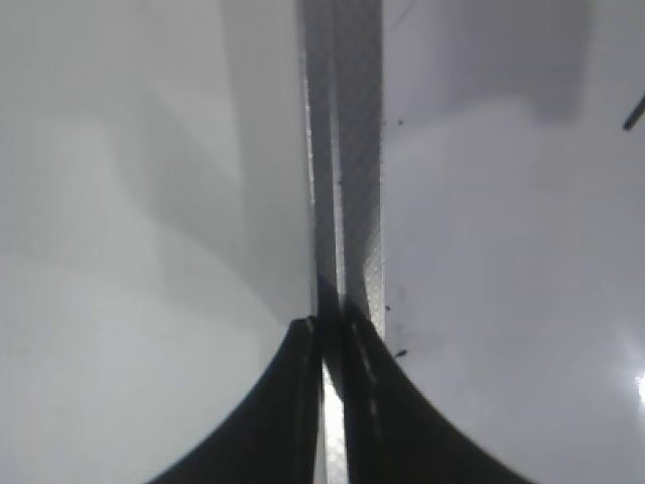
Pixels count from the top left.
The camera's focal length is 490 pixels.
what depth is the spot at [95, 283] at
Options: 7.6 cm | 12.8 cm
12.8 cm
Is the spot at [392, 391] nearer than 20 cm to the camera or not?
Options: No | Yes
Yes
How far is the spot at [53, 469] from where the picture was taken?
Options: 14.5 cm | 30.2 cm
14.5 cm
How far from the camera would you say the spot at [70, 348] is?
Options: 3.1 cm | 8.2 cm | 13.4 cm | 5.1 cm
13.4 cm
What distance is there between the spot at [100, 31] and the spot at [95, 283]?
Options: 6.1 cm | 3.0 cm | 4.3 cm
6.1 cm
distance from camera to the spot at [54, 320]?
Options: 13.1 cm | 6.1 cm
13.1 cm
